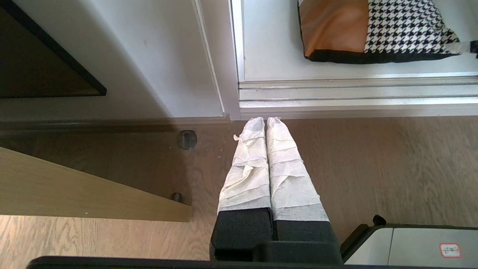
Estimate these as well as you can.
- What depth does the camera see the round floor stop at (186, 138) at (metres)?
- 0.770 m
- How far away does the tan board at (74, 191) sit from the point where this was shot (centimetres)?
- 23.6 cm
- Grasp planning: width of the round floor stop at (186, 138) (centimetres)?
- 6.2 cm
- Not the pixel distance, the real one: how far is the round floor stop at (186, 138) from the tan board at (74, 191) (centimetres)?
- 53.7 cm
